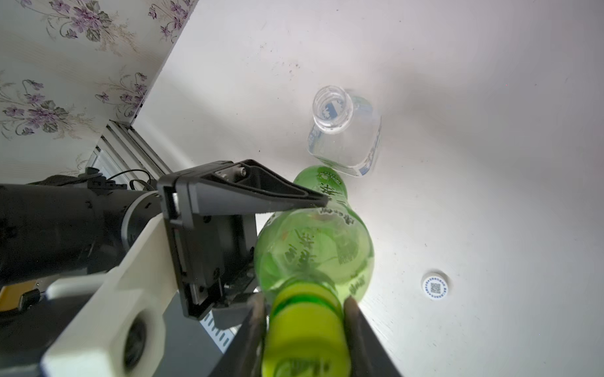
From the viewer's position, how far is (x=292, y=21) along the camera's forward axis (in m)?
0.392

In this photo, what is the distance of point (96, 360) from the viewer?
0.228 ft

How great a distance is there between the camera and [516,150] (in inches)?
10.92

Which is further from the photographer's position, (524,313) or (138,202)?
(524,313)

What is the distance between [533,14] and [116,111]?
2.640 feet

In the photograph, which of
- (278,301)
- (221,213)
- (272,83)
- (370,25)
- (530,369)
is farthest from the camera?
(272,83)

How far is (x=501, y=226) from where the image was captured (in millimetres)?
278

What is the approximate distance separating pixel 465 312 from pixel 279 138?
0.351 meters

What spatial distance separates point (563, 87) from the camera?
0.266 metres

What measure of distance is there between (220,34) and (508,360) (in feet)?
2.164

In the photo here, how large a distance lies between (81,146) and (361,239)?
71.0cm

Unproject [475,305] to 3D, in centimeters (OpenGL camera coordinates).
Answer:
(21.9, -13.8, -28.3)

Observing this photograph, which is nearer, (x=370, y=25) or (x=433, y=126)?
(x=433, y=126)

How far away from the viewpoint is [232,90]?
42.7 cm

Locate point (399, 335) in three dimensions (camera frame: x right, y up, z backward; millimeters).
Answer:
(134, -189, -309)

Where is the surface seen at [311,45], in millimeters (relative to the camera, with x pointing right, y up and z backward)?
(17, 229, -377)

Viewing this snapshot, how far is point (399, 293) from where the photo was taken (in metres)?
0.312

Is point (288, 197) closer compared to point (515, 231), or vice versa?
point (288, 197)

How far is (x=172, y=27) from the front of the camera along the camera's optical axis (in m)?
0.535

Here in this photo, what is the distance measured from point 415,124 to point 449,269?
0.619ft

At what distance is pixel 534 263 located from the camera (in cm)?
26.6

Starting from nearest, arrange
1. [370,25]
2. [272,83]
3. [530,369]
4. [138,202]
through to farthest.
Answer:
[138,202]
[530,369]
[370,25]
[272,83]

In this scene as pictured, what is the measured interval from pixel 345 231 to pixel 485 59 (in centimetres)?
33.2
